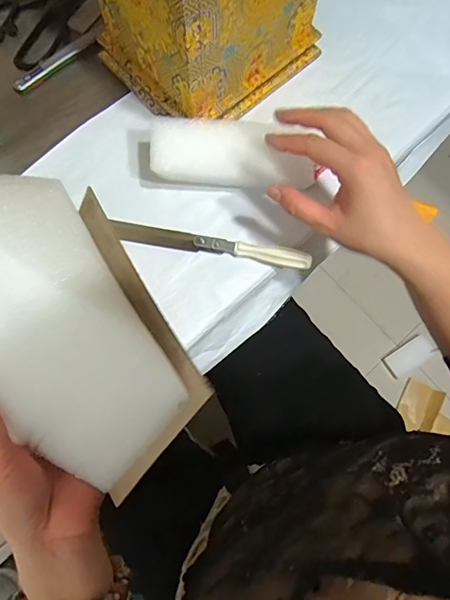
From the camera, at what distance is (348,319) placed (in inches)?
45.91

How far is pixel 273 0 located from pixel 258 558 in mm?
454

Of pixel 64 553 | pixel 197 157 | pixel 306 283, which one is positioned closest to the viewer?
pixel 64 553

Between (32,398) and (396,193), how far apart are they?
31.0 centimetres

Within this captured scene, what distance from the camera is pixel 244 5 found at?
36.8 centimetres

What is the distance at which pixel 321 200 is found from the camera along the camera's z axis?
1.518ft

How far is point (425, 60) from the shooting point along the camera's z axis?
20.40 inches

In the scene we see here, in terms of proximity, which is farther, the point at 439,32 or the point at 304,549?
the point at 439,32

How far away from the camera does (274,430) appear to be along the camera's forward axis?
58.2 cm

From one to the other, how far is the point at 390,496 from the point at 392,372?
92.9cm

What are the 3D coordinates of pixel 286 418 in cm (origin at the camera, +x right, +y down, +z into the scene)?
(8.3, 16.0, 57.9)

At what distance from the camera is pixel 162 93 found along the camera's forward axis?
0.458m

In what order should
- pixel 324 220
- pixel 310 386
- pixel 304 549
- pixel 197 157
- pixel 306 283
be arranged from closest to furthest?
pixel 304 549, pixel 324 220, pixel 197 157, pixel 310 386, pixel 306 283

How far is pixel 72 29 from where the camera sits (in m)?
0.523

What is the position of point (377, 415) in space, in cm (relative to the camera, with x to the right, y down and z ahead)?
(19.7, 14.9, 55.2)

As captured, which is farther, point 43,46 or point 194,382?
point 43,46

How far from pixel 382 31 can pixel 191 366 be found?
1.663 ft

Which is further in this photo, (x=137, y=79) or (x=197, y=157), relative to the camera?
(x=137, y=79)

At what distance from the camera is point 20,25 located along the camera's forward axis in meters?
0.517

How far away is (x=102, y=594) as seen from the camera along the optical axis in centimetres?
29.9

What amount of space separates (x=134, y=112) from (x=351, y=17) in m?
0.291

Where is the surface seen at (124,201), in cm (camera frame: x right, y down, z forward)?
(-10.8, -10.7, 46.2)

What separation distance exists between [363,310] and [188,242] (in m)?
0.815
